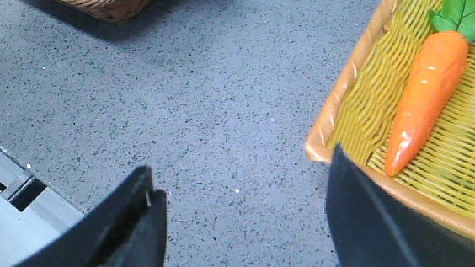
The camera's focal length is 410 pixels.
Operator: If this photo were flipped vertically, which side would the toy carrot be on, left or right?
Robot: right
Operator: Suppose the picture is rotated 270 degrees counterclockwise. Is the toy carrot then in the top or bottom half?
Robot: bottom
